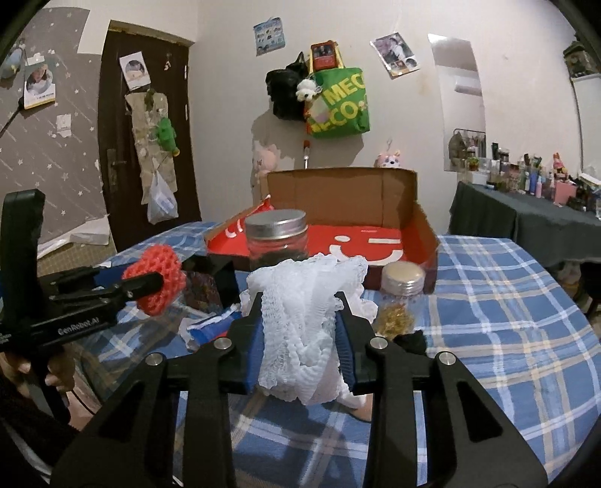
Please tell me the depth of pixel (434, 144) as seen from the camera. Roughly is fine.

108 centimetres, roughly.

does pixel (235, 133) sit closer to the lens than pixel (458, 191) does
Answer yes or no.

no

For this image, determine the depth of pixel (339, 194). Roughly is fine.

53 centimetres from the camera.

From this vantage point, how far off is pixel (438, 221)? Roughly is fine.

Somewhere near 122 centimetres.

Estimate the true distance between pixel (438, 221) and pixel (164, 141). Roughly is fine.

It's about 182 centimetres.

